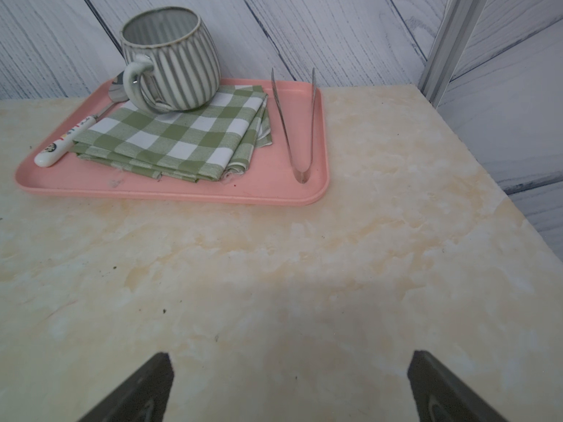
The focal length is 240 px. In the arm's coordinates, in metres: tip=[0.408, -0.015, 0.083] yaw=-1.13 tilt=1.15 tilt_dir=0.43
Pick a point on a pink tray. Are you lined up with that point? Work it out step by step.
Pink tray: pixel (176, 192)
Spot straight below the gripper: (291, 384)
Offset right in the picture ~ -0.111 m
Offset up in the picture ~ 0.138 m
Picture right, in the arm's axes = (cos(yaw), sin(yaw)) = (cos(-1.13), sin(-1.13)) = (0.427, -0.904)
Picture up, in the arm's axes = (-sin(yaw), cos(yaw)) = (0.904, 0.427)
Move = offset right * picture right + offset up * picture up = -0.111 * (0.427, -0.904) + 0.138 * (0.904, 0.427) = (0.077, 0.159) m
New position = tip + move = (0.408, -0.015) + (0.077, 0.159) = (0.485, 0.144) m
Length of the move = sqrt(0.077**2 + 0.159**2) = 0.177 m
Lined up (within 0.02 m)? 0.177 >= 0.02, so no
